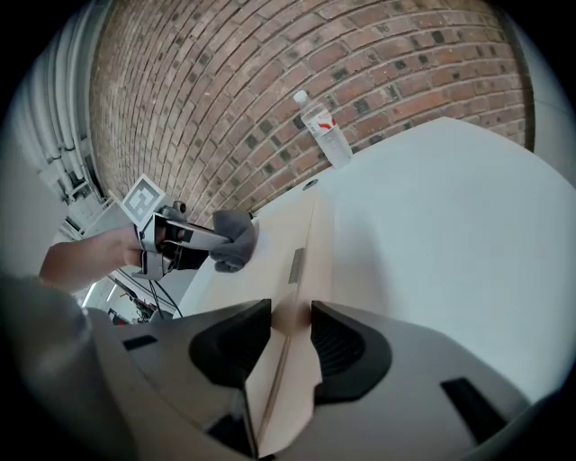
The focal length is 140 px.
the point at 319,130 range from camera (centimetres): 28
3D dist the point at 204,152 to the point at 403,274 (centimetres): 73
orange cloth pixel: Orange cloth not visible.
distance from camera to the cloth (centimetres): 22
